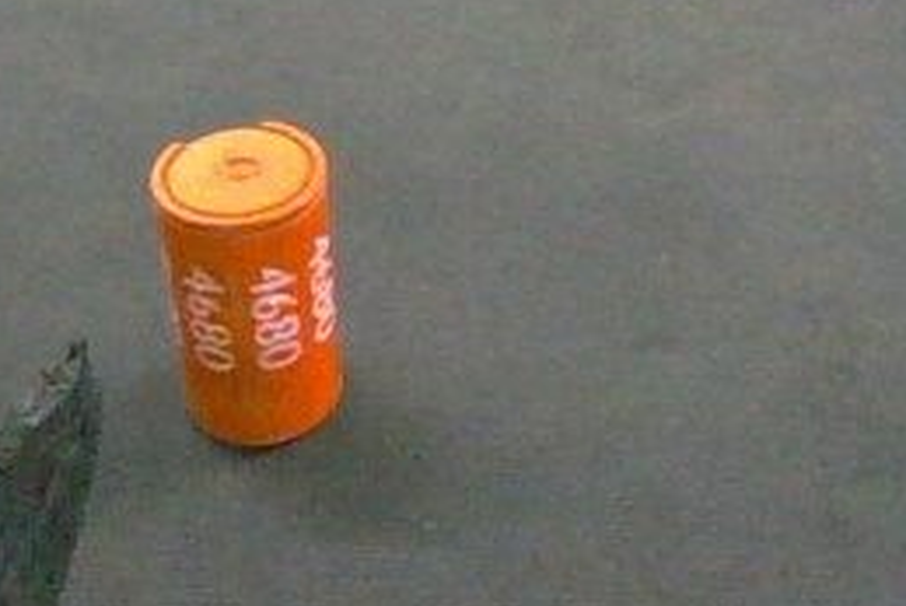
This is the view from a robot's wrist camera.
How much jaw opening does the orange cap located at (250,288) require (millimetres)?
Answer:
I'd put it at 42 mm.
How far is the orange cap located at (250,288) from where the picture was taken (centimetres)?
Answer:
35.6 cm, roughly.
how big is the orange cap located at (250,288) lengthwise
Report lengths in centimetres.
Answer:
8.9 cm, roughly.
